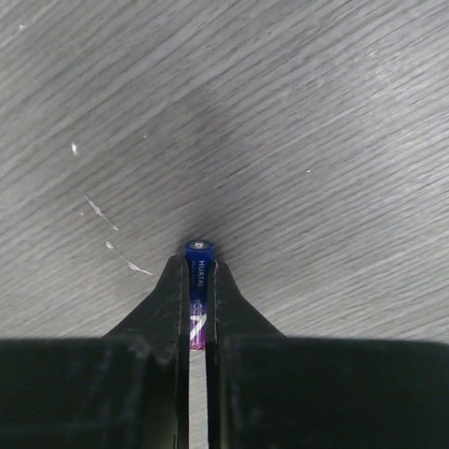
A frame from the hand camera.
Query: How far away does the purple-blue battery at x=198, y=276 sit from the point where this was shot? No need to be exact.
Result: roughly 126 millimeters
